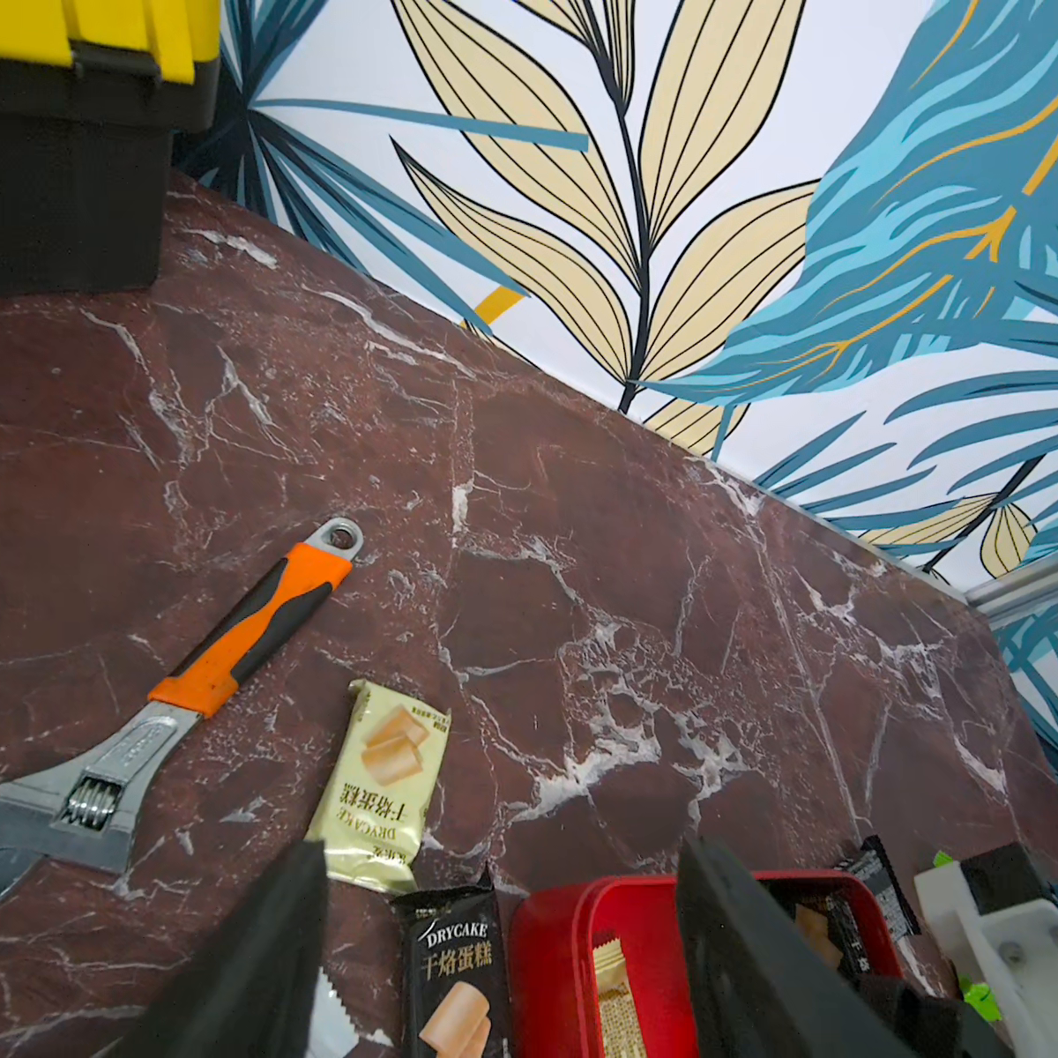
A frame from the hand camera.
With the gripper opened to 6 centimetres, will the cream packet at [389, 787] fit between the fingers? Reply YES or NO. YES.
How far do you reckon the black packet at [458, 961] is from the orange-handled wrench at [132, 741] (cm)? 14.9 centimetres.
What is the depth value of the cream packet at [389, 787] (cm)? 25.6 centimetres.
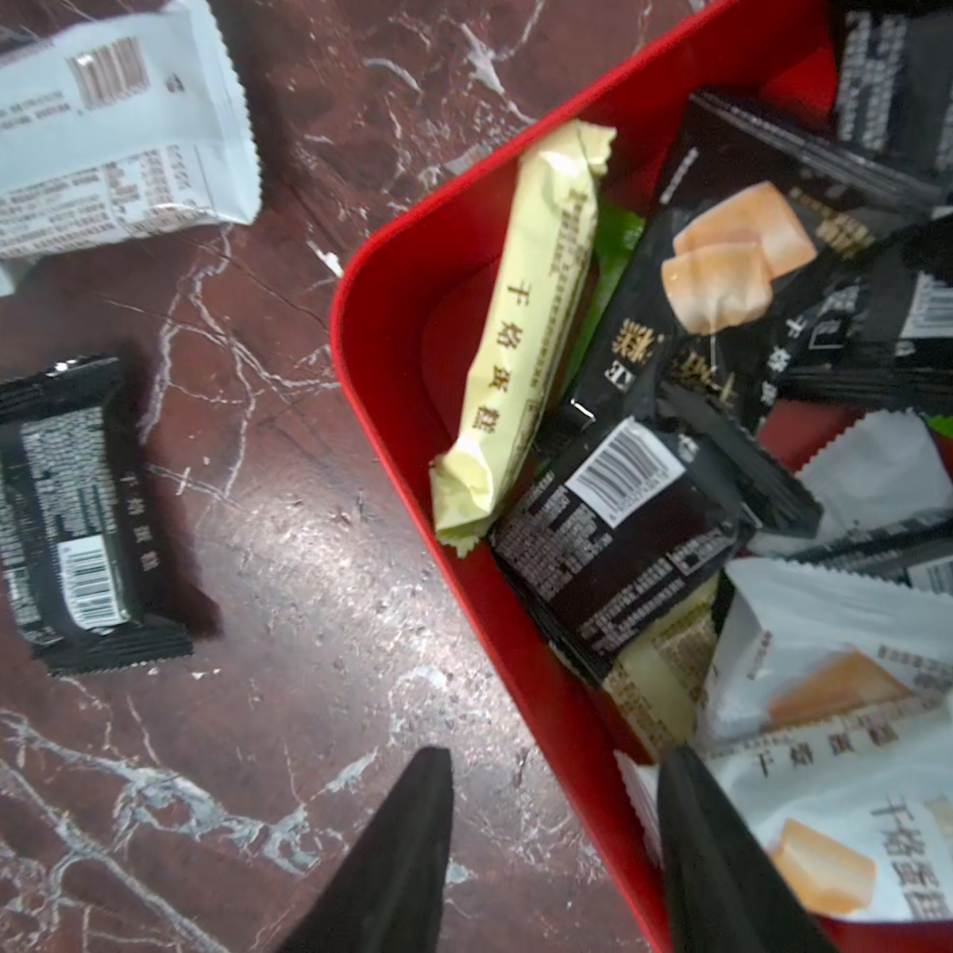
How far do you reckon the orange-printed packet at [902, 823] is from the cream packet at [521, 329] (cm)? 11.7 centimetres.
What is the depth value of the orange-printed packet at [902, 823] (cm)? 10.5 centimetres.
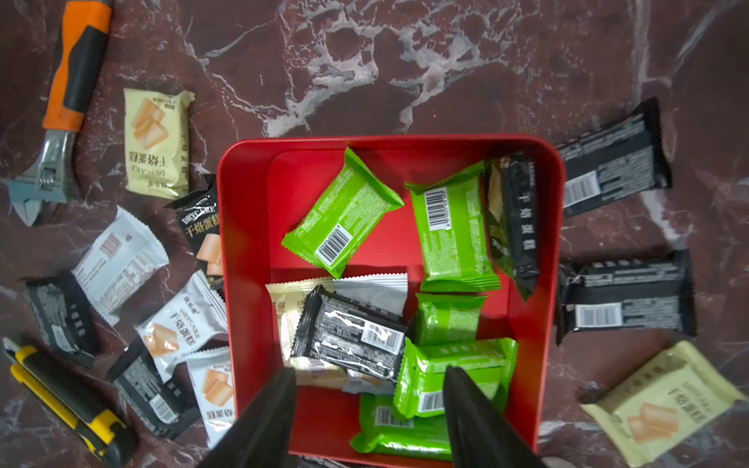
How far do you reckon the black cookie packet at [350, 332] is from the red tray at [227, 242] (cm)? 9.7 centimetres.
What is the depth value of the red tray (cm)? 15.9 centimetres.
